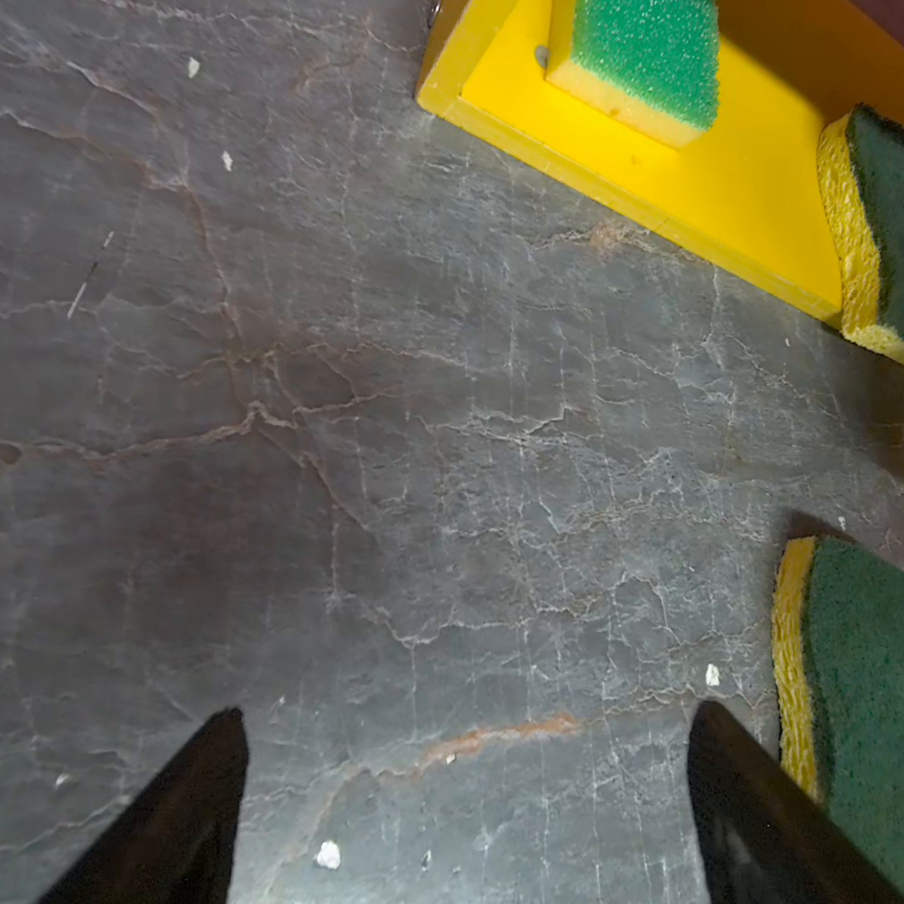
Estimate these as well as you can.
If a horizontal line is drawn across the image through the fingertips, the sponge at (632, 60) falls above it.
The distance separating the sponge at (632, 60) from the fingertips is 0.220 meters.
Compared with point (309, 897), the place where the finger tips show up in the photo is higher.
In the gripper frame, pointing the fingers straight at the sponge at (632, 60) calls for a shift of 0.061 meters right and 0.090 meters up.
